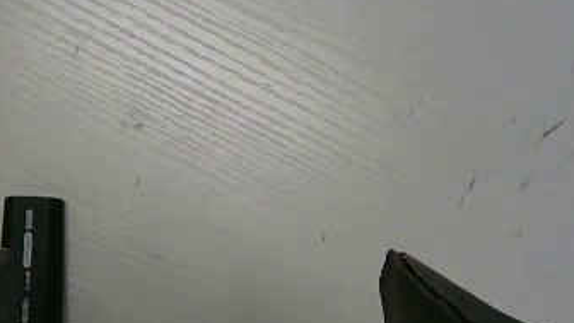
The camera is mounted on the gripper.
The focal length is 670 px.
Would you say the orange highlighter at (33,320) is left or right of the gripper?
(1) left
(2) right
(1)
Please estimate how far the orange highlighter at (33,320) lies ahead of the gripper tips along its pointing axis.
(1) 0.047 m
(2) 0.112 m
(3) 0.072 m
(1)
